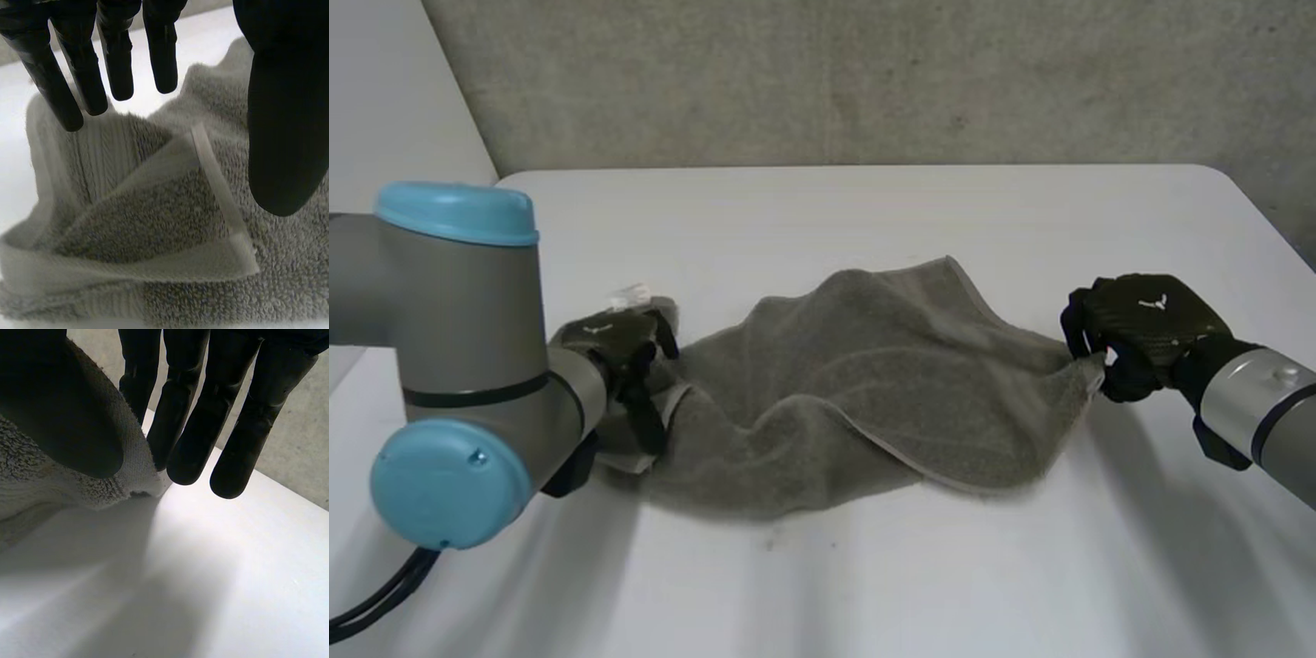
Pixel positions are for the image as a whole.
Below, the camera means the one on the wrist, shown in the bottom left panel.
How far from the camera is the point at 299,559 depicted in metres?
0.405

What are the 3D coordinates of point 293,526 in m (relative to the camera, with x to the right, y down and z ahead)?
(0.220, 0.056, 0.476)

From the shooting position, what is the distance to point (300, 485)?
23.95 inches

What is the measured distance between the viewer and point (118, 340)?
2.451ft

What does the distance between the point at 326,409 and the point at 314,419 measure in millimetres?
26

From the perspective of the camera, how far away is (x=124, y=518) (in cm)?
32.2

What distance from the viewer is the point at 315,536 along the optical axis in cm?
47.5

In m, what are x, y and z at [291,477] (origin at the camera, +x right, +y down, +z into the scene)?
(0.280, -0.036, 0.614)

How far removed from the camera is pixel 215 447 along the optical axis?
26.46 inches

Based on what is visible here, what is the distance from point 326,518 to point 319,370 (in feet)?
0.952

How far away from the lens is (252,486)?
547 mm

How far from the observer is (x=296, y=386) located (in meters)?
0.569

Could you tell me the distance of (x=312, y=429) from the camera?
1.882 ft

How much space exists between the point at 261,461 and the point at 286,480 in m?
0.068

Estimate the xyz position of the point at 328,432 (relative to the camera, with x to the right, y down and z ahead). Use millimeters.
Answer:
(329, -124, 561)
